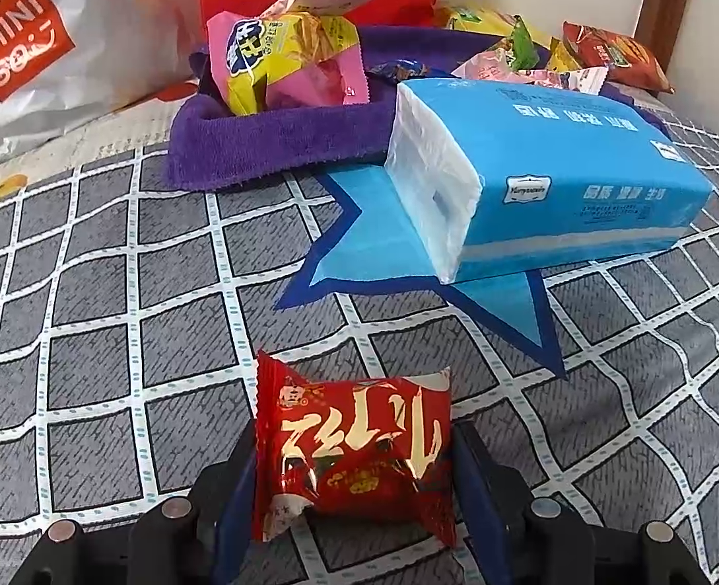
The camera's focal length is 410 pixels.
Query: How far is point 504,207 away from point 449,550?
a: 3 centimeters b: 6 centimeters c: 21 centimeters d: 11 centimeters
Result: d
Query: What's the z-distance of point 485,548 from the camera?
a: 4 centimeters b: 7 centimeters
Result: b
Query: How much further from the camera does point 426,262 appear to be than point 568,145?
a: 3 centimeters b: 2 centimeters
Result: a
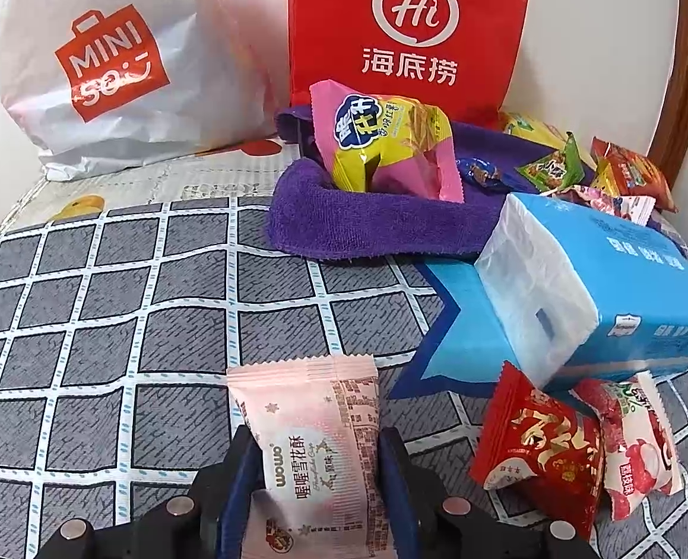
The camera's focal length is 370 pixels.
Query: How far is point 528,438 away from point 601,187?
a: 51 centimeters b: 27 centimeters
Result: b
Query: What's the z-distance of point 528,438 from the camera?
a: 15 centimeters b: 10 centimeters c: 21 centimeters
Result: b
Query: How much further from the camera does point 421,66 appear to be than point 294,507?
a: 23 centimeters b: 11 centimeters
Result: a
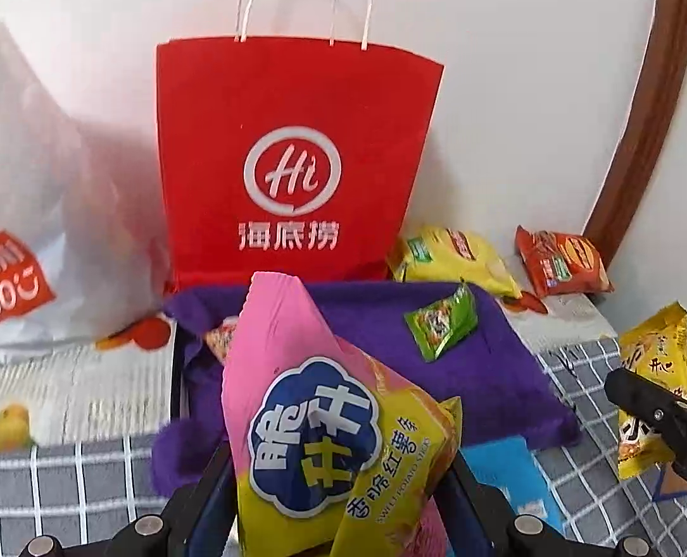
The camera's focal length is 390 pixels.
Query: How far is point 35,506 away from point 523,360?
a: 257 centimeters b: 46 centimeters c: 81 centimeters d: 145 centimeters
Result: b
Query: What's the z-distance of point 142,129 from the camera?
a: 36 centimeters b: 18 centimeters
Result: a
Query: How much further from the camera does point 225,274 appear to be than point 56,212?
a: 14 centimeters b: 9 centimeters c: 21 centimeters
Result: a
